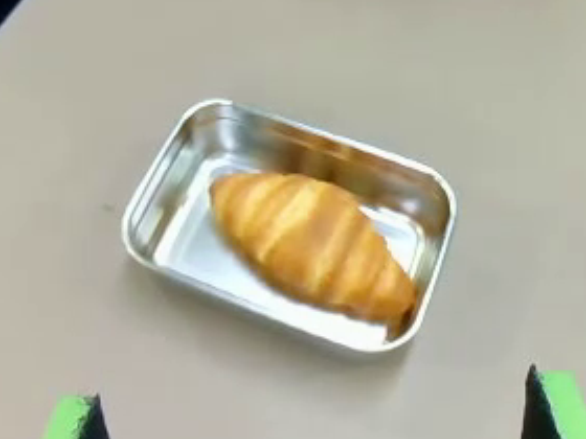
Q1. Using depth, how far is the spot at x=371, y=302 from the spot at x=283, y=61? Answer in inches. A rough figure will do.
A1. 8in

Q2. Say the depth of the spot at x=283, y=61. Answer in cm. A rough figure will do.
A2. 57cm

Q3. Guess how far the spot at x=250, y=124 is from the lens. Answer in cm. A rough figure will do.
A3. 50cm

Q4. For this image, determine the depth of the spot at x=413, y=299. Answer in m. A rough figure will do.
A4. 0.47m

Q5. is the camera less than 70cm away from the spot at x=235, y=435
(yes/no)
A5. Yes

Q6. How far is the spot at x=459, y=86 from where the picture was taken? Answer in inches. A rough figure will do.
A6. 22in

